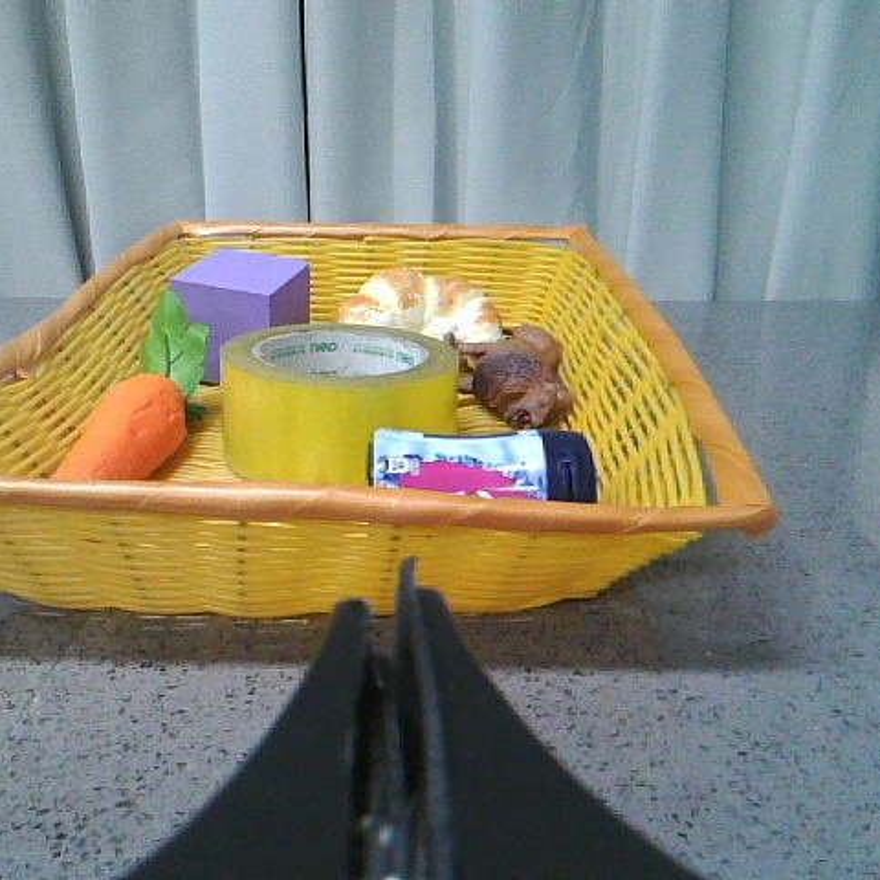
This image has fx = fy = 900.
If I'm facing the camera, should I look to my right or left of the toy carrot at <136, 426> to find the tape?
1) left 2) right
1) left
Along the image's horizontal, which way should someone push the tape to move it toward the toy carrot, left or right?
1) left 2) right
1) left
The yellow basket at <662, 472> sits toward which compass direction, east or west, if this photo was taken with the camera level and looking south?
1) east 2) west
2) west
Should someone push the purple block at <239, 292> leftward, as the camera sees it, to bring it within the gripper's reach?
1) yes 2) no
2) no
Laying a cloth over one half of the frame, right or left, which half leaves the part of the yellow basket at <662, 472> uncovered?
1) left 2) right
1) left
